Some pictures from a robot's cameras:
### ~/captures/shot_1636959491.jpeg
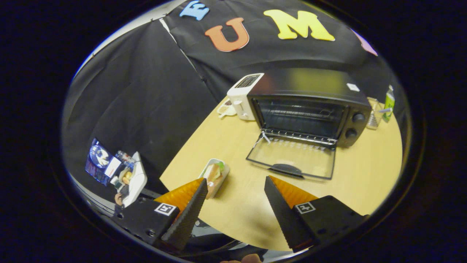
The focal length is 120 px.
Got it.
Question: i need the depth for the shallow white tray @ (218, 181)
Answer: 323 mm.

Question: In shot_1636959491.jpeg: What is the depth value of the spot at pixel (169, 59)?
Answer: 627 mm.

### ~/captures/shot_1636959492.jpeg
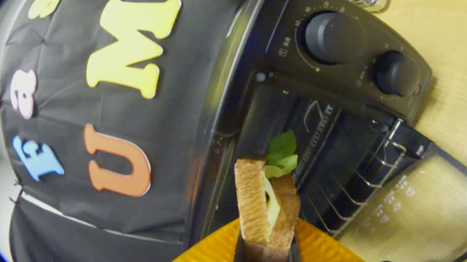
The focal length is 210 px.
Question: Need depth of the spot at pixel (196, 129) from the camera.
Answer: 642 mm.

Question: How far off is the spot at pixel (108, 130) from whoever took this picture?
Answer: 636 mm.

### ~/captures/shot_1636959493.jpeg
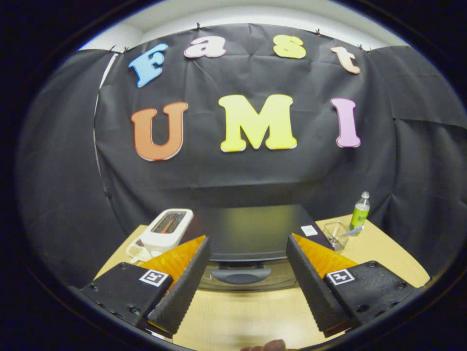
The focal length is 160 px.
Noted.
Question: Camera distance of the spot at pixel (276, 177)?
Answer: 692 mm.

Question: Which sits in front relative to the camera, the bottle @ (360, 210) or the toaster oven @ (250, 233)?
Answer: The toaster oven.

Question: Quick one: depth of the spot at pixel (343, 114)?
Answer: 611 mm.

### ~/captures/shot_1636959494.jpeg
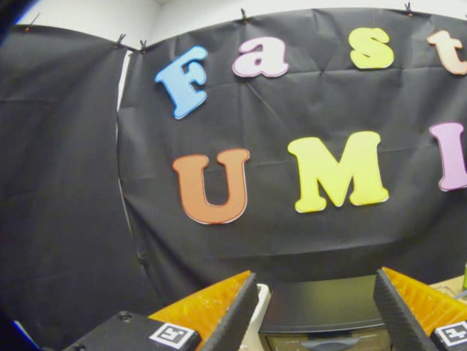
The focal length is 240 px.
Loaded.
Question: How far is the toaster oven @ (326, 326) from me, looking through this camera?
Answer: 345 mm.

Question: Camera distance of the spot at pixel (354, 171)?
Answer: 771 mm.

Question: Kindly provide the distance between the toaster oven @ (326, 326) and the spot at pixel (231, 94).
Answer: 936 mm.

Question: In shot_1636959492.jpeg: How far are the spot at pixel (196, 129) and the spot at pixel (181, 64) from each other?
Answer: 235 mm.

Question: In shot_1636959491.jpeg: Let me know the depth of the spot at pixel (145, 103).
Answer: 654 mm.

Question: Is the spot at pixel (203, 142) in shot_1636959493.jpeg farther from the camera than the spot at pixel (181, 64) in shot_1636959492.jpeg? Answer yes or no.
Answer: Yes.

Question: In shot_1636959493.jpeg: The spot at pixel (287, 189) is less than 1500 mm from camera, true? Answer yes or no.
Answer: Yes.

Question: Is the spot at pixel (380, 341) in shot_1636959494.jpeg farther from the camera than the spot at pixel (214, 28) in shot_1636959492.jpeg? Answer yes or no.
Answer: No.

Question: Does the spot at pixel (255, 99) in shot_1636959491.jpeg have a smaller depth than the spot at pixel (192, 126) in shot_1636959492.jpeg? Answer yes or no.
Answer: Yes.

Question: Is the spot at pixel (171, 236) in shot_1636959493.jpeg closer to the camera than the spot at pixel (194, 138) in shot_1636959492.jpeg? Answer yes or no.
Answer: Yes.

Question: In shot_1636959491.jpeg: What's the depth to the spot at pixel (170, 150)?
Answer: 917 mm.

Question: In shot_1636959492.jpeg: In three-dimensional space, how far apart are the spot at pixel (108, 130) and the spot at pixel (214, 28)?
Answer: 520 mm.

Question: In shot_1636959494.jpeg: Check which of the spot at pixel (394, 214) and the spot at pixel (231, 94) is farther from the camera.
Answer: The spot at pixel (231, 94).

